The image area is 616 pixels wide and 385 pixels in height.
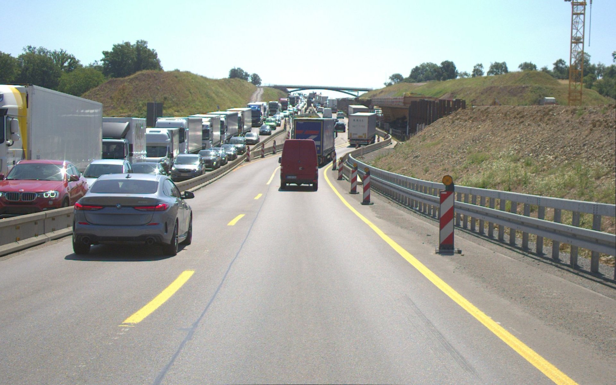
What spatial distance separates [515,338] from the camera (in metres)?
10.4

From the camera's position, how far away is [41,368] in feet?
27.4

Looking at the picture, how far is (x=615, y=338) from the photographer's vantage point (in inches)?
420

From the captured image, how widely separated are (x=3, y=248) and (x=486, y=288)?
7978 mm

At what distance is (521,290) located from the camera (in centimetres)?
1488

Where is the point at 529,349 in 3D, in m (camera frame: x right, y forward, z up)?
(1.98, 9.75, -1.42)

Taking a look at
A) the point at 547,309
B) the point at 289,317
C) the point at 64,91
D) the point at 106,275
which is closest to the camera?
the point at 289,317

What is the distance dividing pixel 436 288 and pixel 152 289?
12.4 feet

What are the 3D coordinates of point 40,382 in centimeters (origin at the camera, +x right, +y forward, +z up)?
(-191, 792, -139)

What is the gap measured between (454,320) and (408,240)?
41.6 ft

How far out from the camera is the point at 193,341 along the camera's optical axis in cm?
979

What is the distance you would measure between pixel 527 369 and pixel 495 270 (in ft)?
29.9

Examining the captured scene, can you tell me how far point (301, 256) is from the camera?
19506mm

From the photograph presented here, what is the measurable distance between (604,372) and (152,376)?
3.56 meters

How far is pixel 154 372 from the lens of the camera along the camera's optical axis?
8416 millimetres

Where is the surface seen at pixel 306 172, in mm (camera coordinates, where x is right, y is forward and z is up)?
(21, 55851, 812)

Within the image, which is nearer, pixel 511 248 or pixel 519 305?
pixel 519 305

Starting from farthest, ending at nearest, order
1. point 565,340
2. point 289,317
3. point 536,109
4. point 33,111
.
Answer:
point 536,109, point 33,111, point 289,317, point 565,340

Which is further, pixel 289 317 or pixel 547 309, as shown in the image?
pixel 547 309

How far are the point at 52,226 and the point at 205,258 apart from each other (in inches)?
181

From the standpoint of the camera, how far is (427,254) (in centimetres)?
2073

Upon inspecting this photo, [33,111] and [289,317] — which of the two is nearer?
[289,317]

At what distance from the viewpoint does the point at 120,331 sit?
10367 mm
